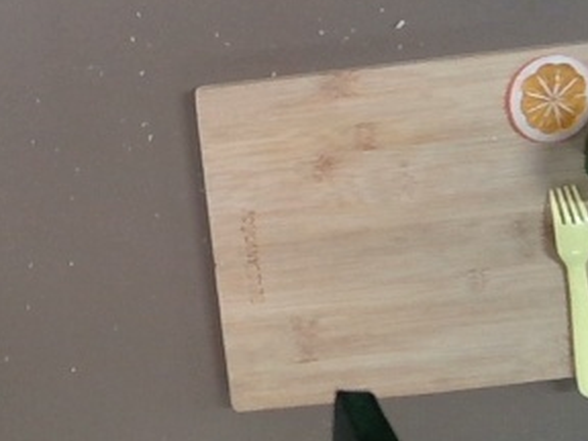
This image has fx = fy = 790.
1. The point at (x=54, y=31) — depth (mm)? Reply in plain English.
From the look of it, the point at (x=54, y=31) is 506 millimeters from the camera.
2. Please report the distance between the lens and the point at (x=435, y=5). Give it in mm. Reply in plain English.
From the look of it, the point at (x=435, y=5) is 535 millimeters from the camera.
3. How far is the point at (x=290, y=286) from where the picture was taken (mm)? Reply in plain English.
The distance from the camera to the point at (x=290, y=286) is 569 millimeters.
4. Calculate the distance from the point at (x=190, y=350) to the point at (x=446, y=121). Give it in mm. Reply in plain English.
The distance of the point at (x=190, y=350) from the point at (x=446, y=121) is about 243 millimeters.
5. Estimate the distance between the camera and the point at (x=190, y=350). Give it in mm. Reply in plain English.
The z-distance from the camera to the point at (x=190, y=350) is 589 millimeters.
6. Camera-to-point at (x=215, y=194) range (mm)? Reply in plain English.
The depth of the point at (x=215, y=194) is 540 millimeters.
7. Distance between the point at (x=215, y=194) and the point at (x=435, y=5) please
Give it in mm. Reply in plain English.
The distance separating the point at (x=215, y=194) and the point at (x=435, y=5) is roughly 195 millimeters.
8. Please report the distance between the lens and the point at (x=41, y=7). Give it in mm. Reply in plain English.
The depth of the point at (x=41, y=7) is 500 millimeters.
